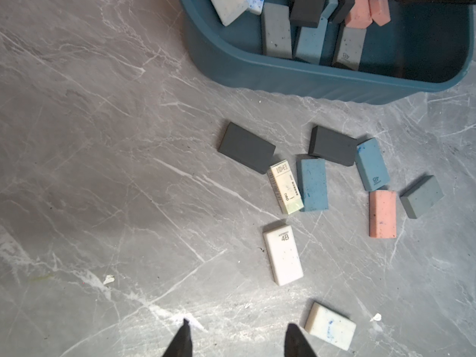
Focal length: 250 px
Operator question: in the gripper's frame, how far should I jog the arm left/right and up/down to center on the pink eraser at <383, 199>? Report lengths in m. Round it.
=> 0.14 m to the right, 0.03 m down.
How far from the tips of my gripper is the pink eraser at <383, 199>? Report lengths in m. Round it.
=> 0.21 m.
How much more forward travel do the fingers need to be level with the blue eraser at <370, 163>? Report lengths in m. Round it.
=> 0.17 m.
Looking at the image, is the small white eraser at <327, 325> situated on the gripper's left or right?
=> Right.
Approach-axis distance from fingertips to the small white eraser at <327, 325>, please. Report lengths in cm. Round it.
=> 9 cm.
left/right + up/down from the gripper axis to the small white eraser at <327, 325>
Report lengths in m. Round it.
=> 0.08 m to the right, 0.11 m down.
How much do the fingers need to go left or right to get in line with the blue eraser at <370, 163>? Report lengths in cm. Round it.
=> 13 cm to the right.
